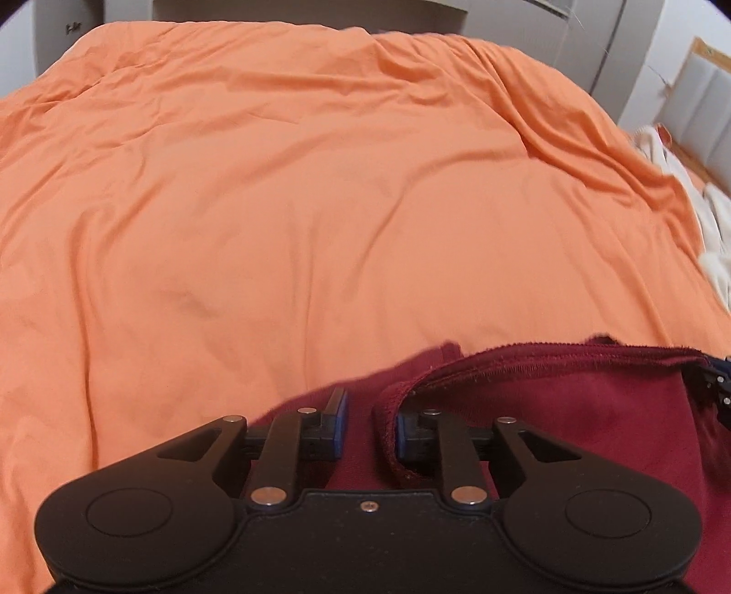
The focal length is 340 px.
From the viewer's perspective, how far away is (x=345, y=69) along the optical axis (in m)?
0.474

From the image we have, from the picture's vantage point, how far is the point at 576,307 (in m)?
0.266

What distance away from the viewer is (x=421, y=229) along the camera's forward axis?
286 millimetres

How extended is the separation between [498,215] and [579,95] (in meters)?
0.450

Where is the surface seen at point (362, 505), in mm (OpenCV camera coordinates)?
(-2, 36, 58)

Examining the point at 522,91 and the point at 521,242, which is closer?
the point at 521,242

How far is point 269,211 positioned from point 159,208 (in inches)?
4.13

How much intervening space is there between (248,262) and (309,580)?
21.4 centimetres

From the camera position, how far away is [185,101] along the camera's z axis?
40.6 cm

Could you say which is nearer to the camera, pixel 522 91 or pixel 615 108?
pixel 522 91

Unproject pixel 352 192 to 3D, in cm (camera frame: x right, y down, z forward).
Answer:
(-1.7, -11.0, 29.5)

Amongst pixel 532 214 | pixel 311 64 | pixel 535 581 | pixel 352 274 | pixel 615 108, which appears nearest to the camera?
pixel 535 581

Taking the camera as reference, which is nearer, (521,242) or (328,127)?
(521,242)

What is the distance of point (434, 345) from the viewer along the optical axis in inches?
8.51

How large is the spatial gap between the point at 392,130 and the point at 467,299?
0.905 ft

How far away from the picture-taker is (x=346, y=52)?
47.0 cm

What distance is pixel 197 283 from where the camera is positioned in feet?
0.686

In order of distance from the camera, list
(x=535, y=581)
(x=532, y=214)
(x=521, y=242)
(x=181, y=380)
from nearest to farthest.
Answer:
1. (x=535, y=581)
2. (x=181, y=380)
3. (x=521, y=242)
4. (x=532, y=214)

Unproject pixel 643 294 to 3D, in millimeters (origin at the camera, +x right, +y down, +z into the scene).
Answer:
(303, -22, 289)

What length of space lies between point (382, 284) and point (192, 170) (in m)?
0.229

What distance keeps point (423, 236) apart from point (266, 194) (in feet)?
0.461

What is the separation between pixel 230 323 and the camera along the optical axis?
19.7 cm

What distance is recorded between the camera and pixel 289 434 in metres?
0.086
